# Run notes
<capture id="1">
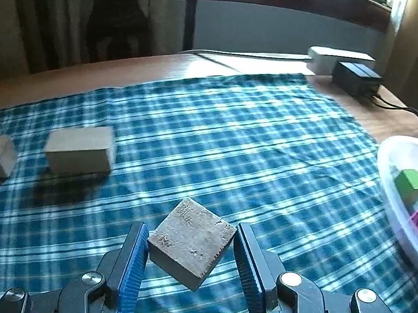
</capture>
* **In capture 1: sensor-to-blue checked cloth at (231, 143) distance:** 11 inches.
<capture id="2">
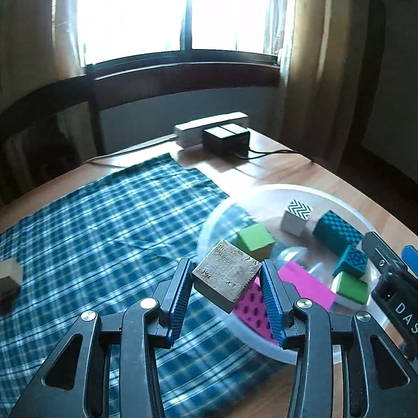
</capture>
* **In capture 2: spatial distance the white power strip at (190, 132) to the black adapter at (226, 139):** 3 inches.
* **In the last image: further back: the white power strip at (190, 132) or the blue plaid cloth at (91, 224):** The white power strip.
